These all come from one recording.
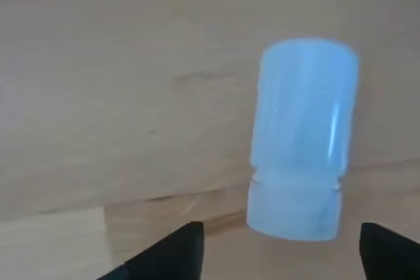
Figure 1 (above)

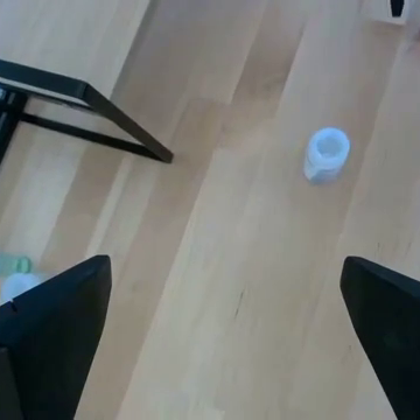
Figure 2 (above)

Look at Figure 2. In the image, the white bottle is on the right.
